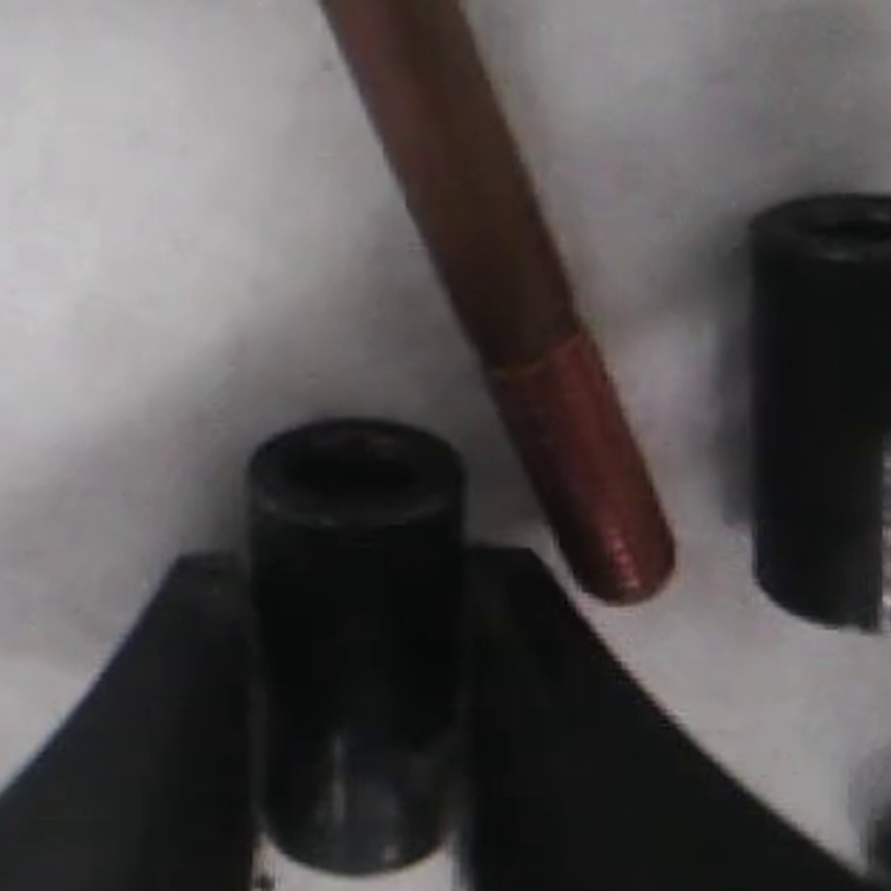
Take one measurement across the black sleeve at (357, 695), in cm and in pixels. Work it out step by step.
Actual span ≈ 3.5 cm
Endpoints: (357, 418), (357, 875)
Apparent span = 875 − 418 = 457 px
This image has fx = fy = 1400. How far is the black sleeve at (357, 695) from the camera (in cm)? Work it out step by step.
Distance from the camera = focal length × actual span / apparent span = 1400 × 3.5 / 457 = 10.7 cm
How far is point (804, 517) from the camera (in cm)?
11.4
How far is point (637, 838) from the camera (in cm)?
7.4
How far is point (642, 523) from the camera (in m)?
0.117
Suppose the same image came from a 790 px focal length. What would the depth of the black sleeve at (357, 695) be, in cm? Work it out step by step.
Distance from the camera = focal length × actual span / apparent span = 790 × 3.5 / 457 = 6.1 cm
